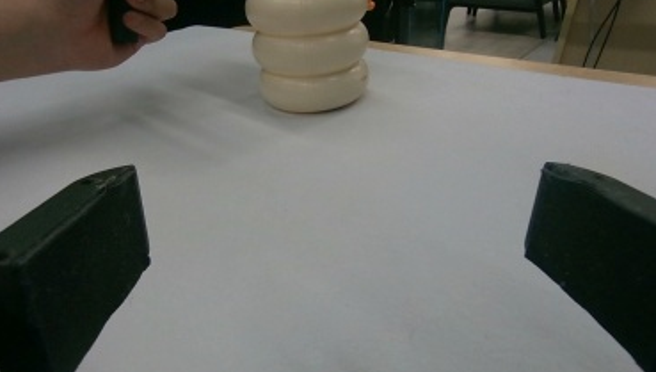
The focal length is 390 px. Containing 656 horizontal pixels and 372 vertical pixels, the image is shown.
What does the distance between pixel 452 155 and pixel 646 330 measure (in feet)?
0.682

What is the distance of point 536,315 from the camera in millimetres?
160

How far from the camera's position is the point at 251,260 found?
19.4 cm

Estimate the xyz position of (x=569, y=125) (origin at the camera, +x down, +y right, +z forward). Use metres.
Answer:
(-0.044, 0.177, 0.291)

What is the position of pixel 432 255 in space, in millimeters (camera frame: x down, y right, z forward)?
(34, 51, 191)

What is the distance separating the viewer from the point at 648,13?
1.173 metres

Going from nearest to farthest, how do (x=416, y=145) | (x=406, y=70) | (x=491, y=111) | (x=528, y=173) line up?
(x=528, y=173) < (x=416, y=145) < (x=491, y=111) < (x=406, y=70)

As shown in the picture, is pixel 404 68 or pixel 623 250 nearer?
pixel 623 250

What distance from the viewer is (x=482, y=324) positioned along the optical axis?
15.7 cm

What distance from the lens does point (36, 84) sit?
46.1cm

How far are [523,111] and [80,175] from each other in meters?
0.345

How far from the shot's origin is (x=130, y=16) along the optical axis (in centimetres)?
31.5

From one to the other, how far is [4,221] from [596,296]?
298 millimetres

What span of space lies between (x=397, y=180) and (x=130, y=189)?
0.186 metres

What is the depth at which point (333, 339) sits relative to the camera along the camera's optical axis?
6.11 inches

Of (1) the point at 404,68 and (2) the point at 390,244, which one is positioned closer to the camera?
(2) the point at 390,244

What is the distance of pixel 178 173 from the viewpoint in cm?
26.9

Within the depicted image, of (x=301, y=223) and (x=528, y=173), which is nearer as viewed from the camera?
(x=301, y=223)

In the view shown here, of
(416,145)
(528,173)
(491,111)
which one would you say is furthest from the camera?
(491,111)

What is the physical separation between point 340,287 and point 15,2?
1.015 ft

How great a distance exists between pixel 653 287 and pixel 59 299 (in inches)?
3.80

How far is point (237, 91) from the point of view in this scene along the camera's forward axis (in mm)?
397

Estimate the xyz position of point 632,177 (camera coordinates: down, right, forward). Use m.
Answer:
(-0.005, 0.178, 0.234)
